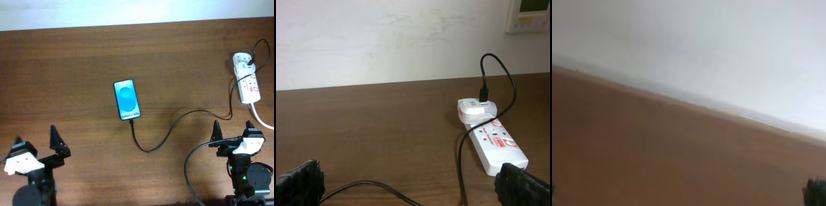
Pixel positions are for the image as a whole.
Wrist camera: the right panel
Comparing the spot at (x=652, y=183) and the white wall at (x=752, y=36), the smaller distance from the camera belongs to the spot at (x=652, y=183).
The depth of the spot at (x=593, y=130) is 0.526 m.
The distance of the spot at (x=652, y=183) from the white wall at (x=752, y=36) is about 0.370 m.
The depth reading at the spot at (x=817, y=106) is 0.636 m.
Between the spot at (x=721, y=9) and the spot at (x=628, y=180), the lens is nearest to the spot at (x=628, y=180).
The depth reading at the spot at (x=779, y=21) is 0.572 m.
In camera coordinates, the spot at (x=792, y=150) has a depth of 0.611 m.
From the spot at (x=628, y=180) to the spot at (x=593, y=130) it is 0.143 m.
